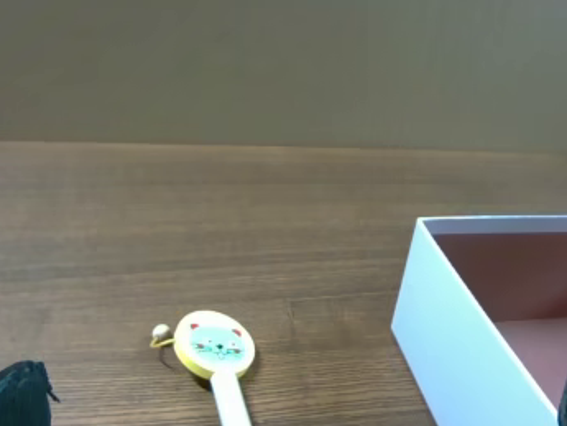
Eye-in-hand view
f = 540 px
Does point (439, 102) lie beyond 1200 mm of the camera? True or false?
Answer: False.
Compare the depth of point (454, 145) and point (528, 418); which is closer to the camera? Reply in plain English.
Answer: It looks like point (528, 418) is nearer.
How far back is point (447, 12) relative to point (237, 260), as seen by the camera? Reply in plain English.
Answer: Looks like 146 mm.
What's the depth to point (541, 119)? Reply in plain English.
Answer: Roughly 658 mm from the viewpoint.
